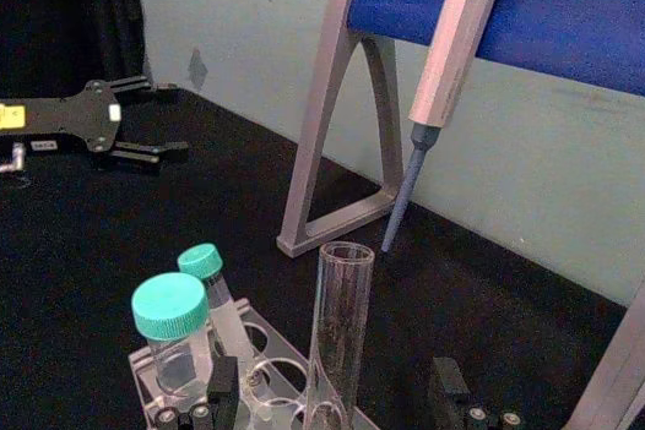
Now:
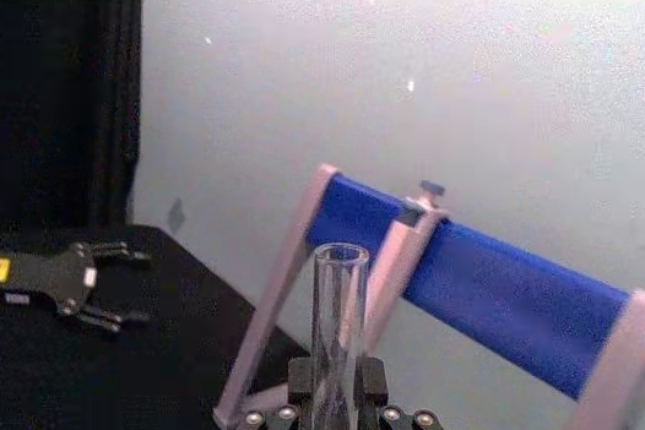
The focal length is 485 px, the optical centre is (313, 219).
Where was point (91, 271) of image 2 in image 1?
[114, 107]
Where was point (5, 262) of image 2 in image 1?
[20, 109]
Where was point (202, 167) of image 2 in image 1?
[213, 3]
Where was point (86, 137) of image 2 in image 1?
[81, 1]
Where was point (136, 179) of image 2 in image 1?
[146, 41]
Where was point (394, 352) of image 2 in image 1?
[459, 153]
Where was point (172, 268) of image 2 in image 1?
[204, 122]
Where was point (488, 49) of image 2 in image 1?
out of view
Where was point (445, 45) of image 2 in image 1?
out of view
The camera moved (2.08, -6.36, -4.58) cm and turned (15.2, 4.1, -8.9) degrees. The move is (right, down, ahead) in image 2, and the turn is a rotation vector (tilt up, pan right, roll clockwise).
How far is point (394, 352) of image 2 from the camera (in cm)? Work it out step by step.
Same point in image 1: (459, 153)
Lens distortion: small
Corrected for the turn = (459, 153) rotated by (-15.2, -4.1, 8.9) degrees = (421, 302)
Shift in y = 302 - 352 = -50 px
Pixels from centre = 302 - 219 = 83 px
Depth = (focal length * move down - pixels from centre * move ahead) / shift = (485 * (-6.36) - 83 * (-4.58)) / (-50) = (-3084.6 - (-380.14)) / (-50) = -2704.46 / (-50) = 54.1 cm
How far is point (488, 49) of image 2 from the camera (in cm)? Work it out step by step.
Same point in image 1: out of view, so can't triangulate
Depth by eye ~ 43.8 cm
